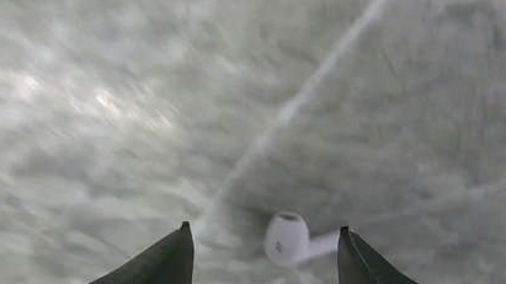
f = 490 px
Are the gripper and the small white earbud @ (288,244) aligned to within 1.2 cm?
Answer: Nope
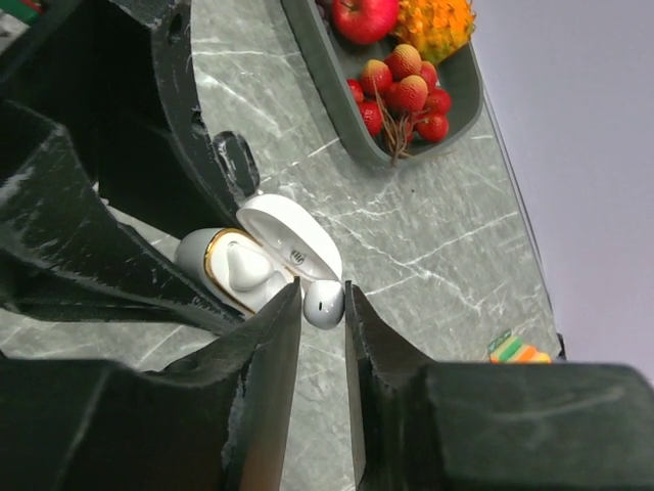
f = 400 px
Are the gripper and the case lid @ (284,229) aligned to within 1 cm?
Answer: Nope
